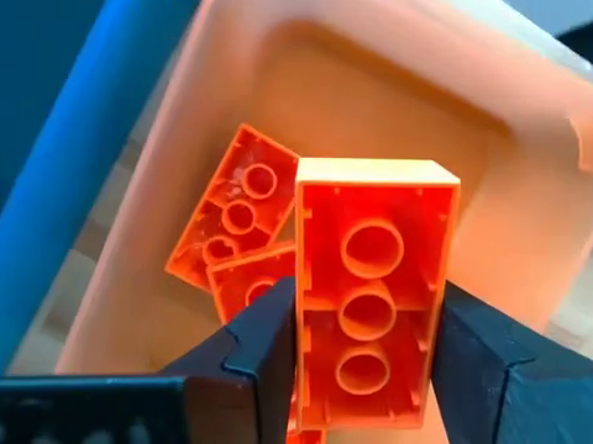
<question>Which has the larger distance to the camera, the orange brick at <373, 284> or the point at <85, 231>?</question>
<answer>point at <85, 231></answer>
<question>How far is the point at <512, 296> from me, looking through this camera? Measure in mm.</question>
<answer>146</answer>
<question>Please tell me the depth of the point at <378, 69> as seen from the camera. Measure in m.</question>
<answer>0.164</answer>
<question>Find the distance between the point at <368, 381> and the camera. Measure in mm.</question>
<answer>92</answer>
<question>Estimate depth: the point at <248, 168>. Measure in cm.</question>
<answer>15.3</answer>
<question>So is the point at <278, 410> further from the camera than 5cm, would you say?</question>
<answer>Yes.</answer>
